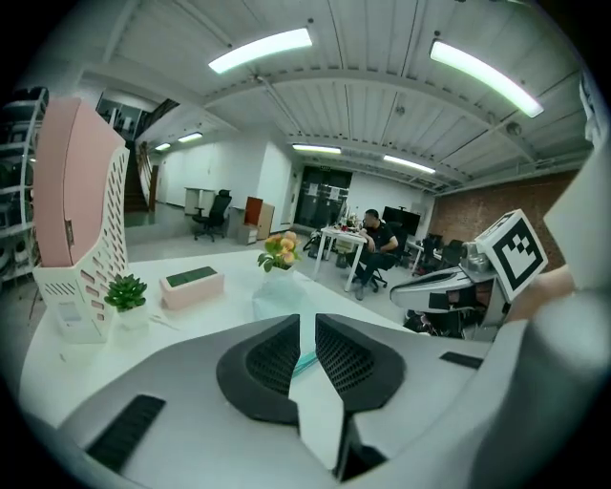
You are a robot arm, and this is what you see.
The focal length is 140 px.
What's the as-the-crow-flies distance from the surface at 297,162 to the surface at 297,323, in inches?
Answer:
approx. 197.8 in
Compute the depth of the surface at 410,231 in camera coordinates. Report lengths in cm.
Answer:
approx. 378.8 cm
